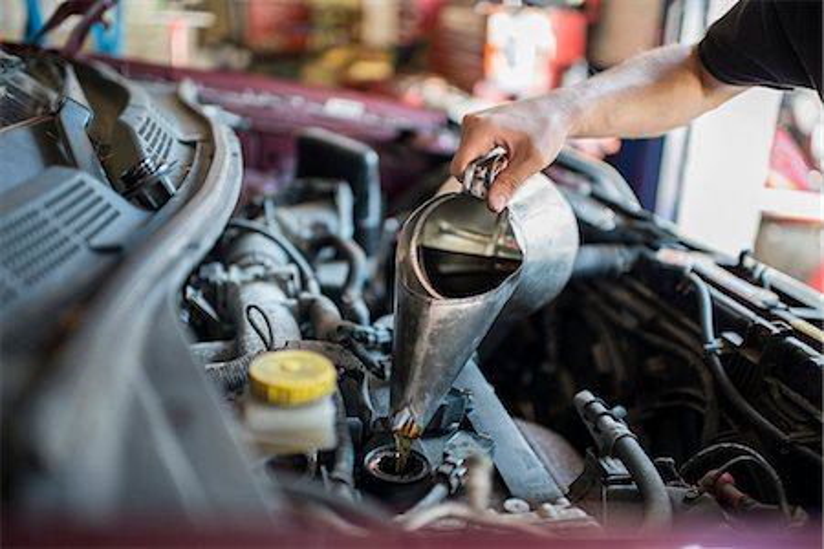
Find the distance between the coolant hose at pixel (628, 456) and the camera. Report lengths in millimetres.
1290 millimetres
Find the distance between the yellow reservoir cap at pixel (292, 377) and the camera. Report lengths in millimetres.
1051 millimetres
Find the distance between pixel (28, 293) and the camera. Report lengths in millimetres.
1055 millimetres
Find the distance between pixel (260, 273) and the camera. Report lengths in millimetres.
1683 millimetres
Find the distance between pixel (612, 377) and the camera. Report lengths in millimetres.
1778 millimetres
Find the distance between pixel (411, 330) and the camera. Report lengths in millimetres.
1302 millimetres
